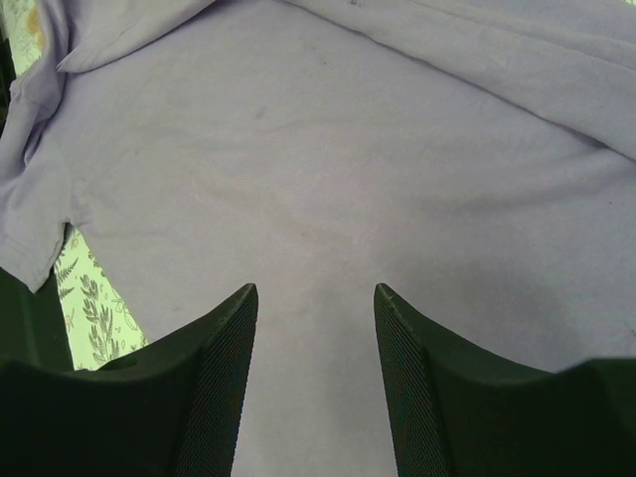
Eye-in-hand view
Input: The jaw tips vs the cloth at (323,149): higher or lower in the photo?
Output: lower
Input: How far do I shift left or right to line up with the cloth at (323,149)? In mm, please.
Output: 4 millimetres to the right
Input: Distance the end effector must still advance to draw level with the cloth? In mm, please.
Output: 135 millimetres
